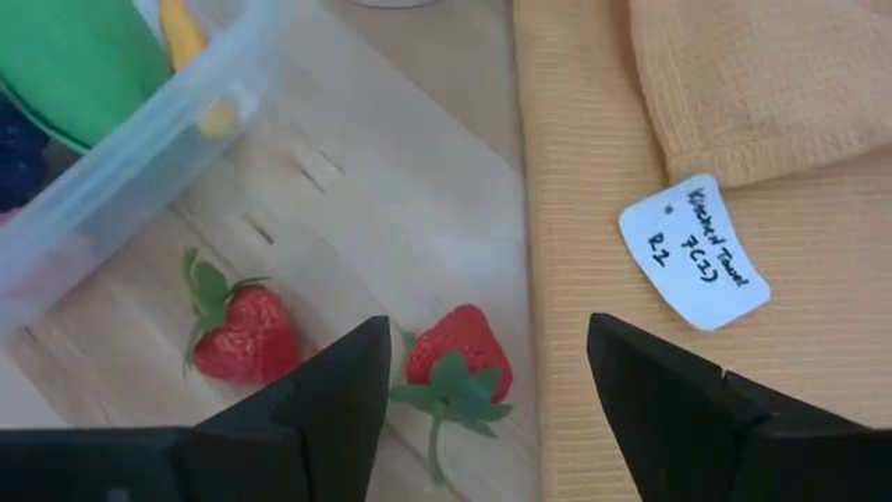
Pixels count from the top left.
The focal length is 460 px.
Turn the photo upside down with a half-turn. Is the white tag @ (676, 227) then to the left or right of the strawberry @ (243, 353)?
left
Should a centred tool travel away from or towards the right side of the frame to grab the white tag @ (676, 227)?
towards
